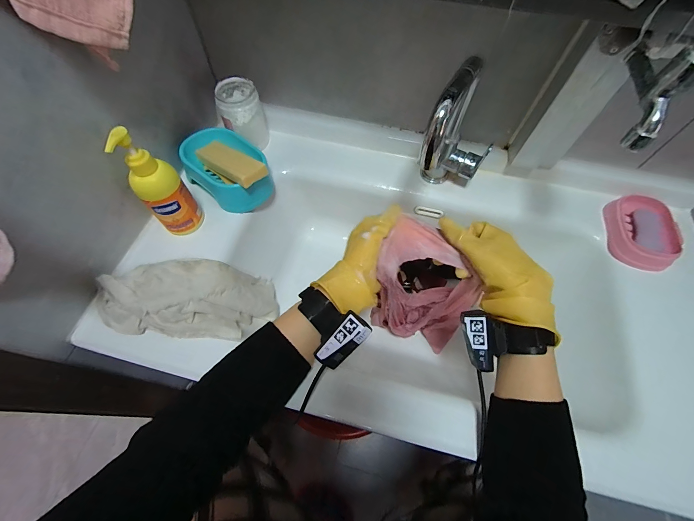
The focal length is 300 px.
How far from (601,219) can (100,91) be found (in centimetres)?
77.3

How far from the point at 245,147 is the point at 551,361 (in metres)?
0.53

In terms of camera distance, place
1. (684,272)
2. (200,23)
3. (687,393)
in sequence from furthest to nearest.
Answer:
(200,23)
(684,272)
(687,393)

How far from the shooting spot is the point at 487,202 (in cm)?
53.7

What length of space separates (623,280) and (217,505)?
0.77 metres

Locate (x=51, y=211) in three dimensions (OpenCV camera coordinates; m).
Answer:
(-0.342, -0.057, 0.347)

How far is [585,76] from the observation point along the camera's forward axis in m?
0.39

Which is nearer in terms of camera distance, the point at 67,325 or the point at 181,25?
the point at 67,325

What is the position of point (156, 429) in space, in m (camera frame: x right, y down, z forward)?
(-0.182, 0.162, 0.287)

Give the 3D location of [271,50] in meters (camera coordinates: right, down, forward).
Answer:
(-0.125, -0.346, 0.495)

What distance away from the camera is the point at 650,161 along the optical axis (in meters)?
0.51

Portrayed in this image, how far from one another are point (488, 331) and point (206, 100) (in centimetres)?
59.4

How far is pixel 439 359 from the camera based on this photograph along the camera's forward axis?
1.715 feet

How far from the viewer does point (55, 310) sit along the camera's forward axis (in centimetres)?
38.2

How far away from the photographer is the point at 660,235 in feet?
1.57

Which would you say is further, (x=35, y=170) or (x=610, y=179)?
(x=610, y=179)

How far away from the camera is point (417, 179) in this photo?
56.8 cm

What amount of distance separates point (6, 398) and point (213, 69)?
580 millimetres

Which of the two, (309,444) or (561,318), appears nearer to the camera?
(561,318)

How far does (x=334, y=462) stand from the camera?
0.95 meters

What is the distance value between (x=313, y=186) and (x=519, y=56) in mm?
387

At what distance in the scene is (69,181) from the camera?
35.7cm

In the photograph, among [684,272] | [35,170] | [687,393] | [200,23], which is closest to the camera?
[35,170]
